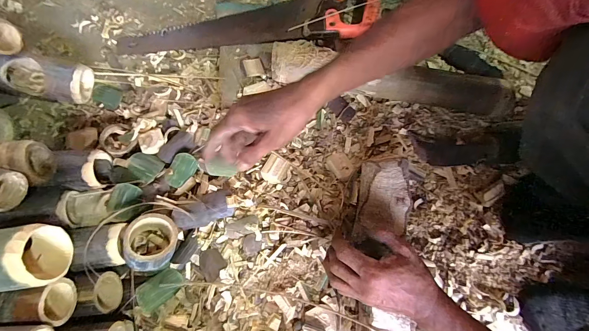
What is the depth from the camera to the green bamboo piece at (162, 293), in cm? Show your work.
Edge pixels: (138, 305), (181, 273)
True span across the line of sight ≈ 8.2 cm
Span in pixels = √((181 - 138)² + (305 - 273)²) = 54 px
Focal length ≈ 300 px
Depth = focal length × true span / span in pixels = 300 × 8.2 / 54 = 45.6 cm
